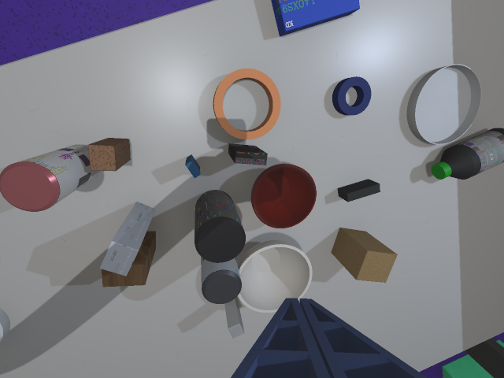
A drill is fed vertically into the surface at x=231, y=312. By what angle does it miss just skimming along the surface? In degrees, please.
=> 0°
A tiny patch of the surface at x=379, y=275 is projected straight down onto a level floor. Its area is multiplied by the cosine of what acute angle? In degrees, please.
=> 0°
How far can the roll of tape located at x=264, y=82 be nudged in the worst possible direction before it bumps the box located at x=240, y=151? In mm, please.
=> 10 millimetres
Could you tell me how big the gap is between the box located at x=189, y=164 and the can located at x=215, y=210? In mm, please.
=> 41 millimetres
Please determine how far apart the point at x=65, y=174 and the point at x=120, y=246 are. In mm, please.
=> 98 millimetres
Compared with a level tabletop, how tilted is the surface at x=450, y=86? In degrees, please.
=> 0°
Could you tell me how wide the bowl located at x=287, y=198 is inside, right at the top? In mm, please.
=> 100 millimetres
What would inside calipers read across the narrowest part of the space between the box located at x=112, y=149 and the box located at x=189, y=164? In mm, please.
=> 83 millimetres
